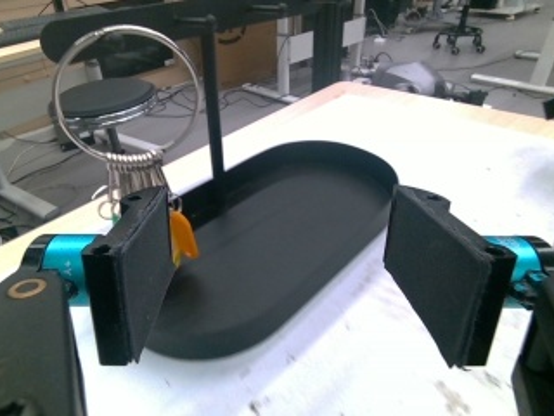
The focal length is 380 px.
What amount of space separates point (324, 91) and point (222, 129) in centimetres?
139.3

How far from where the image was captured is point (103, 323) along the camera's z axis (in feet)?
0.238

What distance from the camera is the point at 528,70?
8.502 ft

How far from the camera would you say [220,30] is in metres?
0.282

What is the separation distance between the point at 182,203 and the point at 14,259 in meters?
0.171

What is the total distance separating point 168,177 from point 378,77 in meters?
1.793

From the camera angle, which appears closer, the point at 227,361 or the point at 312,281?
the point at 227,361

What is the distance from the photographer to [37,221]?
1.389 m

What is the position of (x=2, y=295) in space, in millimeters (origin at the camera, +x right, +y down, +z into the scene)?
(-48, 15, 62)

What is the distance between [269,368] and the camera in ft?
0.798

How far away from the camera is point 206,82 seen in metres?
0.307

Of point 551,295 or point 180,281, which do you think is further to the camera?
point 180,281

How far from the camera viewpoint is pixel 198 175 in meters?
0.475

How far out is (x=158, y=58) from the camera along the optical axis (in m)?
2.586

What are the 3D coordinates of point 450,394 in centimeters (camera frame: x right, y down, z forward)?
(10.3, 11.1, 23.1)

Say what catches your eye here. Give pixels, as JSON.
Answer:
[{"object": "ring", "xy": [125, 96]}]

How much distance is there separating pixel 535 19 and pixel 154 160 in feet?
15.339

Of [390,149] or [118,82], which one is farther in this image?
[118,82]
